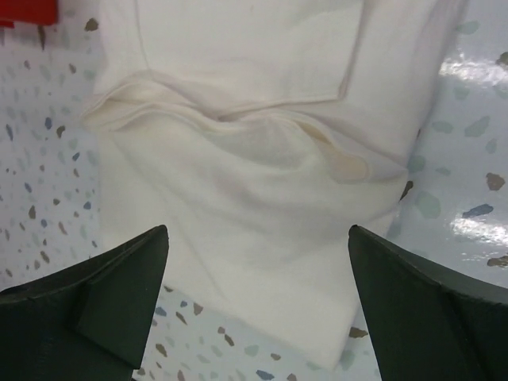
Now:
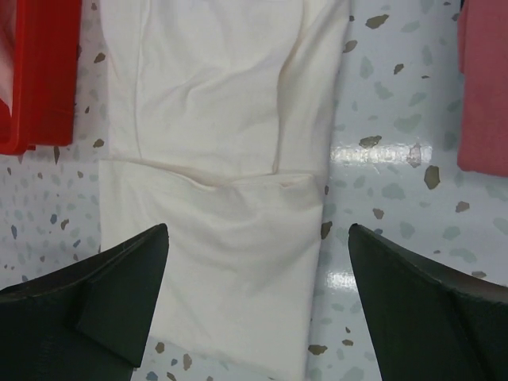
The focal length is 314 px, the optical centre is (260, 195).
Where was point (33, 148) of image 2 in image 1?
[12, 26]
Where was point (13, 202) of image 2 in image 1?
[2, 95]
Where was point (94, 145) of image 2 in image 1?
[86, 28]
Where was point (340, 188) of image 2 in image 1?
[439, 132]
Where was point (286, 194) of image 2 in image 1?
[352, 132]
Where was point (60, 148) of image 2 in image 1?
[45, 28]
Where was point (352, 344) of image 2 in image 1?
hidden
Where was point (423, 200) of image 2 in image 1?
out of view
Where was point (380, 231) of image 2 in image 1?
[489, 208]
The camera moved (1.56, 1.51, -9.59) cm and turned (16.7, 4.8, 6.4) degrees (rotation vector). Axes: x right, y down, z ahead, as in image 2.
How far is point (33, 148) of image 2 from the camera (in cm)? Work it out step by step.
Same point in image 1: (12, 26)
Lens distortion: small
Without the rotation = (12, 26) rotated by (-16.7, -4.8, -6.4) degrees = (-19, 151)
Parallax in x = -19 - 33 = -52 px
Pixels from centre = -19 - 260 = -279 px
Depth = (focal length * move right - pixels from centre * move ahead) / parallax = (314 * 1.56 - (-279) * (-9.59)) / (-52) = (489.84 - 2675.61) / (-52) = -2185.77 / (-52) = 42.0 cm
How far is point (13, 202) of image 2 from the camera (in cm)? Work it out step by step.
Same point in image 1: (2, 95)
Lens distortion: small
Without the rotation = (2, 95) rotated by (-16.7, -4.8, -6.4) degrees = (-39, 217)
Parallax in x = -39 - 13 = -52 px
Pixels from centre = -39 - 260 = -299 px
Depth = (focal length * move right - pixels from centre * move ahead) / parallax = (314 * 1.56 - (-299) * (-9.59)) / (-52) = (489.84 - 2867.41) / (-52) = -2377.57 / (-52) = 45.7 cm
